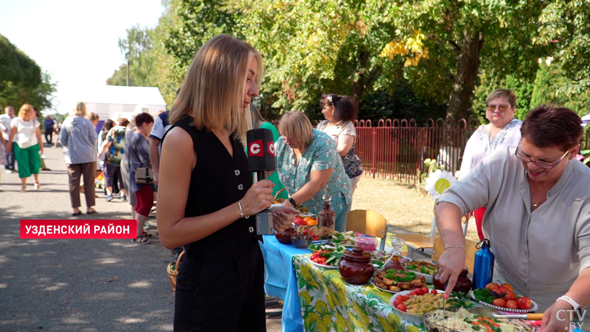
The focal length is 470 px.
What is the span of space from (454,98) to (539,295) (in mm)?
11997

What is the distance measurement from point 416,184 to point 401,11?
4.41 metres

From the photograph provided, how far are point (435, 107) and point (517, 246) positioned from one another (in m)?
21.5

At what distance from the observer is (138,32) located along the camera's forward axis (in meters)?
60.3

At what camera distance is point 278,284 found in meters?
3.62

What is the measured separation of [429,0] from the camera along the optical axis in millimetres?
9727

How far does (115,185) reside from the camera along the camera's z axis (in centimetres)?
1110

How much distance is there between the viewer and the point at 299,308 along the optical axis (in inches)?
122

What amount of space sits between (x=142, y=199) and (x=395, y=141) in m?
8.82

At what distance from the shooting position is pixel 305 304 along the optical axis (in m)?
2.99

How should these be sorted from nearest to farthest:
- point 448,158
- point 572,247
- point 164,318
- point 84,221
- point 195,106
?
point 195,106
point 572,247
point 164,318
point 84,221
point 448,158

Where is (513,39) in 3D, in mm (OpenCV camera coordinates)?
(6376, -3696, 13695)

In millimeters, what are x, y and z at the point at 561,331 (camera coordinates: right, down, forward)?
(921, 571, 1619)

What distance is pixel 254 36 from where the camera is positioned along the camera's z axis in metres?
16.8

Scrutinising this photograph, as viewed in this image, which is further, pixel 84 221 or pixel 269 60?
pixel 269 60

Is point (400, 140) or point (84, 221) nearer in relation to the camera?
point (84, 221)

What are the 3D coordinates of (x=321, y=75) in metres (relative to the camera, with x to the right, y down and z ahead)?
(0.82, -2.85, 14.80)

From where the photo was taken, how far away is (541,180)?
2.04m

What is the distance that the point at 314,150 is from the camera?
402 centimetres

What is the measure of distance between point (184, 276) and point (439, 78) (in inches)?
673

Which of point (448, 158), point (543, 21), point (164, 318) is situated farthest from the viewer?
point (448, 158)

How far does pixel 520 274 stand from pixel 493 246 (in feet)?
0.59
